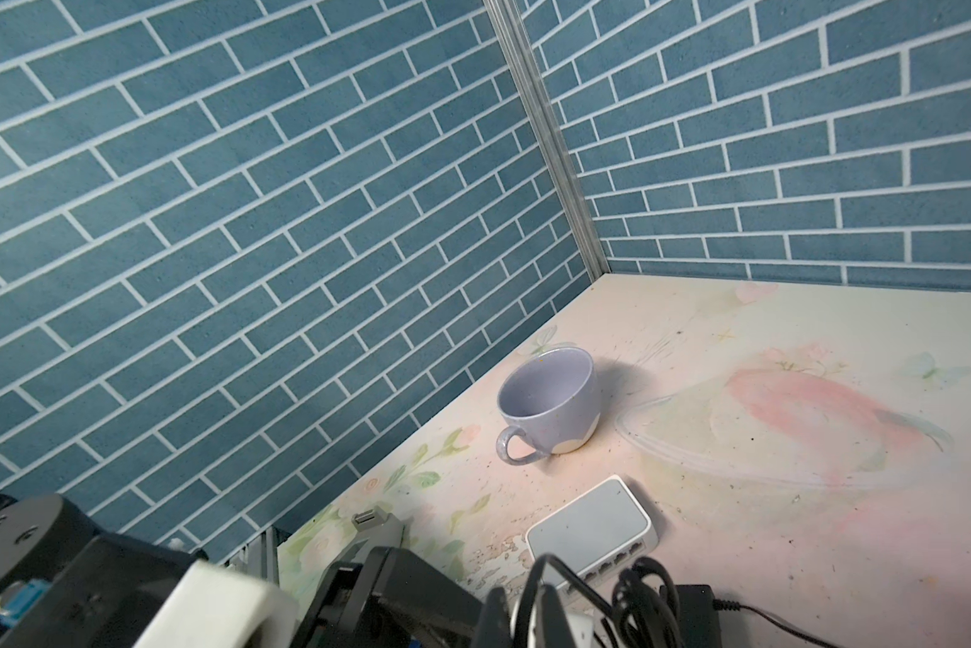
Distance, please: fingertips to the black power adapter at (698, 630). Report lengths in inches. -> Roughly 9 in
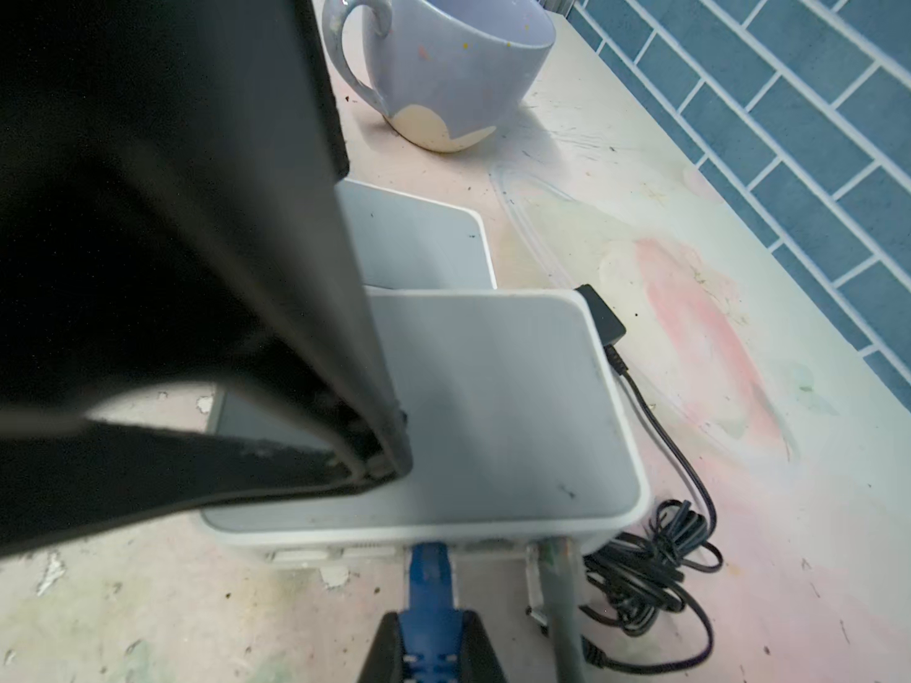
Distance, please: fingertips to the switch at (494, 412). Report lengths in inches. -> Roughly 2 in
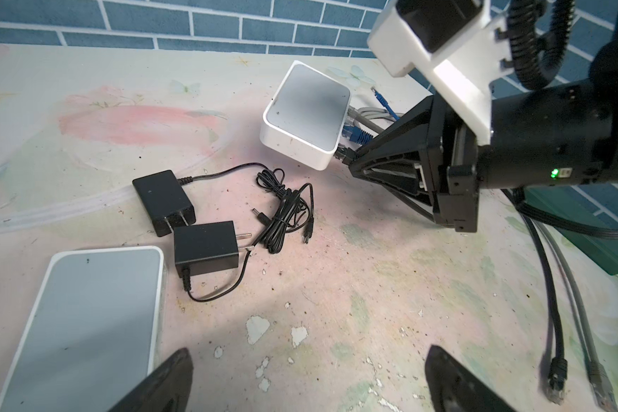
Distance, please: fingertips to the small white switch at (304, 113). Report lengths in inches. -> Roughly 8 in
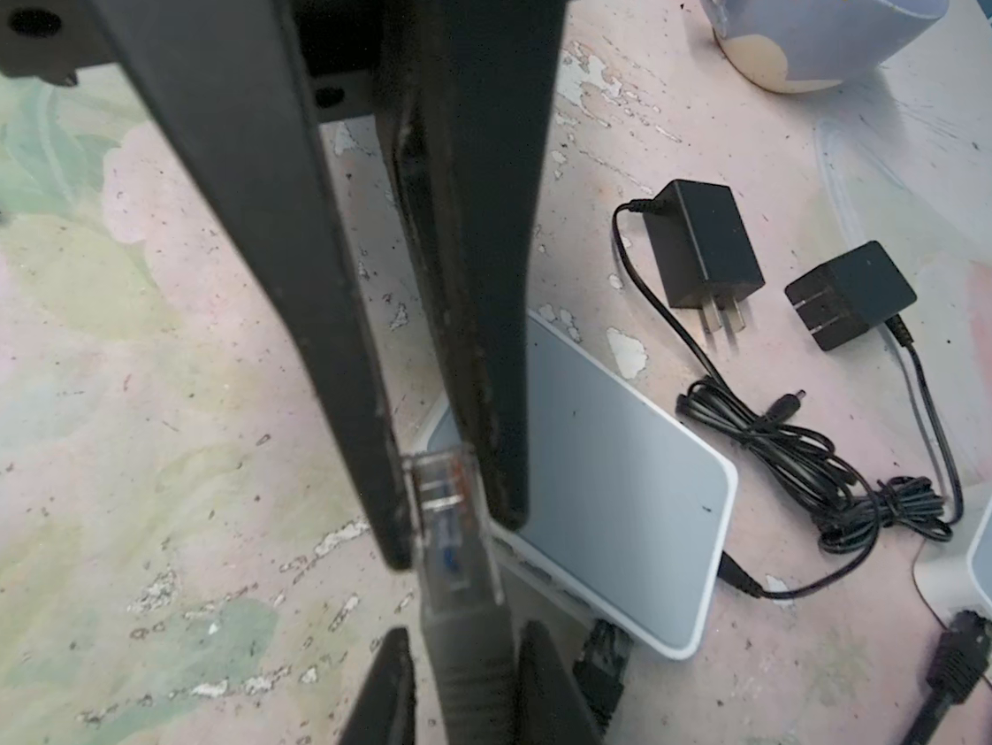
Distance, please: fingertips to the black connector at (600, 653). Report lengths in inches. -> Roughly 4 in
